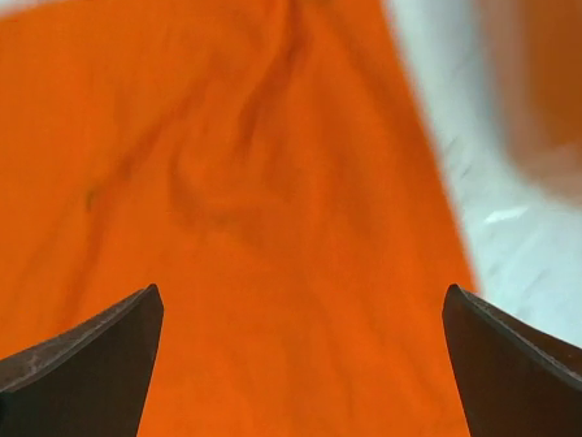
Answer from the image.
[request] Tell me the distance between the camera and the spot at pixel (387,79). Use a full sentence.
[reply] Looking through the camera, the spot at pixel (387,79) is about 350 millimetres away.
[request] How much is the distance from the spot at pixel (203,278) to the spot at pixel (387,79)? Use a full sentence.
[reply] The actual distance between the spot at pixel (203,278) and the spot at pixel (387,79) is close to 186 millimetres.
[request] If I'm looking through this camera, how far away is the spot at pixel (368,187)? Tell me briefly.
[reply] The spot at pixel (368,187) sits 346 millimetres from the camera.
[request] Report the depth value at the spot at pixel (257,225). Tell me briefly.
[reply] The depth of the spot at pixel (257,225) is 349 millimetres.
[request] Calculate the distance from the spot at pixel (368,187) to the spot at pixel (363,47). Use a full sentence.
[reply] In the real scene, the spot at pixel (368,187) and the spot at pixel (363,47) are separated by 97 millimetres, point to point.
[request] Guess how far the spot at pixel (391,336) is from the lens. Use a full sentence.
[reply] In this image, the depth of the spot at pixel (391,336) is roughly 341 millimetres.
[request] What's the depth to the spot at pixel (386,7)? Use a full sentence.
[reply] The depth at the spot at pixel (386,7) is 354 millimetres.
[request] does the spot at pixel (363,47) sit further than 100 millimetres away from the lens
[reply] Yep.
